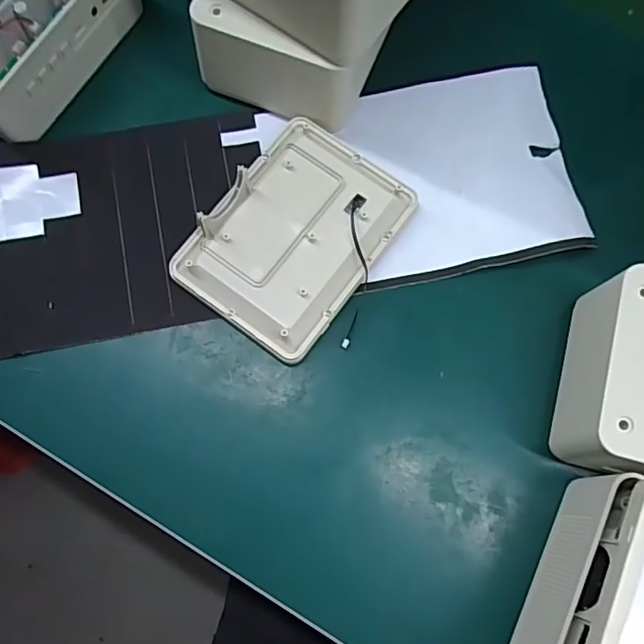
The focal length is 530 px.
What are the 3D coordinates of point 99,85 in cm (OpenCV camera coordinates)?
(-15.0, -15.5, 36.6)

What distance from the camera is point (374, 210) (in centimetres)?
33.7

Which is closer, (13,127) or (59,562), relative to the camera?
(13,127)

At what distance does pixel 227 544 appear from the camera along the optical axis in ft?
0.956

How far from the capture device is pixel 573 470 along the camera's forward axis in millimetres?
306

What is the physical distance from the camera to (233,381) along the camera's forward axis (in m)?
0.317

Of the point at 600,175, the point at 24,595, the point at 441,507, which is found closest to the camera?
the point at 441,507

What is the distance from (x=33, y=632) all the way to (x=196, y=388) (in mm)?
1116

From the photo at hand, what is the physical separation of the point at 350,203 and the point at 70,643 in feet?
4.068

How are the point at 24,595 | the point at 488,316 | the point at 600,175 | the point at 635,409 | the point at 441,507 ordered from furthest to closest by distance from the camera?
the point at 24,595
the point at 600,175
the point at 488,316
the point at 441,507
the point at 635,409

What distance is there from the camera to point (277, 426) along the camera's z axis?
314mm

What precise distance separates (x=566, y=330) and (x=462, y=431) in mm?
89

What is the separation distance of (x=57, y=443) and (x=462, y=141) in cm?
31.6

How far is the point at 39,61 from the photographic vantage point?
33.1 centimetres

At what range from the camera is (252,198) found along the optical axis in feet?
1.098

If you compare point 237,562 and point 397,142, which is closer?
point 237,562

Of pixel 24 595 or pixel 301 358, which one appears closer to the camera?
pixel 301 358

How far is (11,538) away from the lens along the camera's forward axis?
1.042 meters

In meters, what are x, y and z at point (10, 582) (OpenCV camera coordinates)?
(-0.661, 0.552, 1.040)

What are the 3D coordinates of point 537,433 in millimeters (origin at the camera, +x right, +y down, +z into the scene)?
(125, 67, 313)

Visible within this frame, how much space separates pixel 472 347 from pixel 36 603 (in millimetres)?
1191

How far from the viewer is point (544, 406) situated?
0.318 meters

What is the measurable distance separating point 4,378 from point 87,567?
103.0 cm
